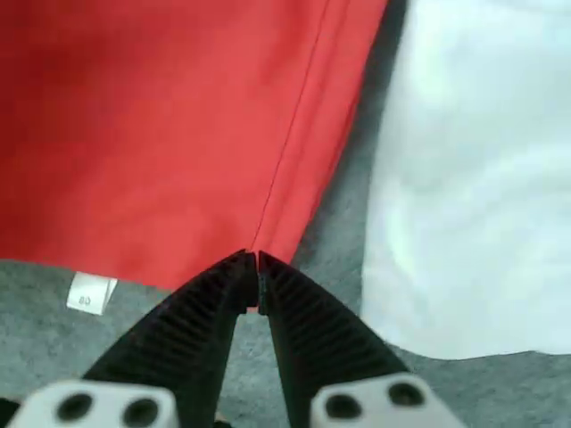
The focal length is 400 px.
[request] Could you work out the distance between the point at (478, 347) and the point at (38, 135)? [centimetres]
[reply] around 20.7cm
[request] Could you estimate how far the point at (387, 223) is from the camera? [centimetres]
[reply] around 16.5cm
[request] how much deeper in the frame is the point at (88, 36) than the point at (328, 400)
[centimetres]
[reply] around 7.6cm
